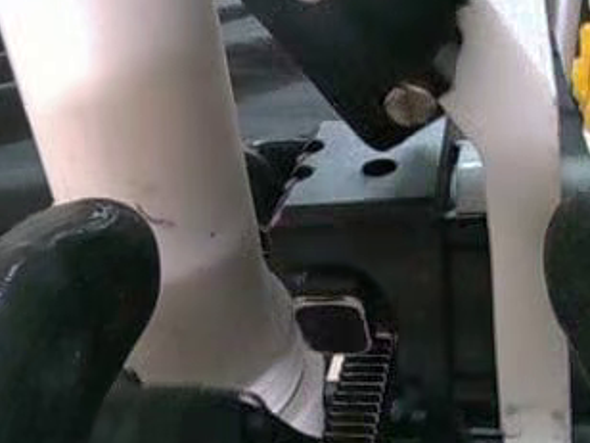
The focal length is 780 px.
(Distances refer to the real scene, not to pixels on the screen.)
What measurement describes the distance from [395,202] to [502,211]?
0.65 inches

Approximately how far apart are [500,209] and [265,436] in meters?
0.043

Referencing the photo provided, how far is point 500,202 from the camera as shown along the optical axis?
0.341 ft

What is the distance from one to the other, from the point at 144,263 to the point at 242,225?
2.3 cm

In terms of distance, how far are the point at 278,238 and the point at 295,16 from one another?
0.039 m

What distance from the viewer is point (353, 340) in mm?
123

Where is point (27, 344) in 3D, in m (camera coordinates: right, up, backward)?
(-0.023, -0.011, -0.067)

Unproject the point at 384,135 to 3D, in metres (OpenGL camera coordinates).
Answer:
(0.012, 0.012, -0.109)

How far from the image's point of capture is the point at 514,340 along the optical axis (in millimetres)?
112

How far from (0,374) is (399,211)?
65 millimetres

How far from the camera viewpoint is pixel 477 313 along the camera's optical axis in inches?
4.68

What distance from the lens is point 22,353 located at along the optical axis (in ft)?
0.216

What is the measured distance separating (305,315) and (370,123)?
0.035 m

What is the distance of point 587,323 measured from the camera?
89 mm

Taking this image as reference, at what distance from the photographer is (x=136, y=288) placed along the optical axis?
99 mm

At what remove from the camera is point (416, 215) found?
0.372 feet

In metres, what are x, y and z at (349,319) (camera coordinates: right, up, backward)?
(0.008, -0.015, -0.122)

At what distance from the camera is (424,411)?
0.423ft
